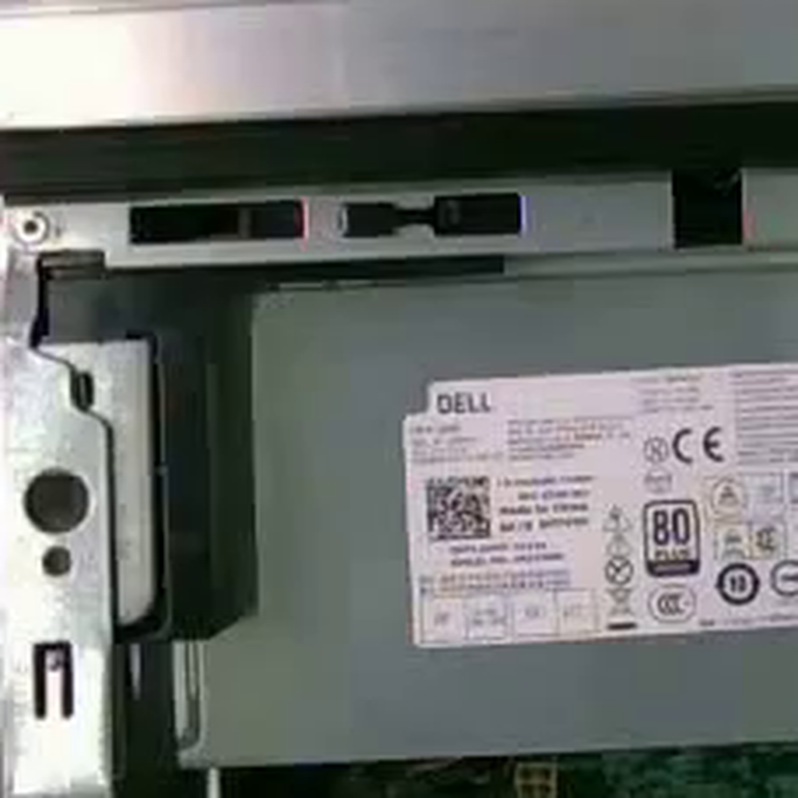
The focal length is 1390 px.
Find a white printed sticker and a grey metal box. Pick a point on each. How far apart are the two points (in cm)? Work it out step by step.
White printed sticker: at (680, 498), depth ≈ 22.3 cm
Grey metal box: at (320, 677), depth ≈ 22.0 cm
Difference in the image plane ≈ 6.4 cm
Depth difference = 22.3 − 22.0 = 0.3 cm
Distance = √(difference in the image plane² + depth difference²) = √(6.4² + 0.3²) = 6.4 cm
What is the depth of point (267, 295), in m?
0.220
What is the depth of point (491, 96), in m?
0.382
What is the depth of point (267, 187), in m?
0.213
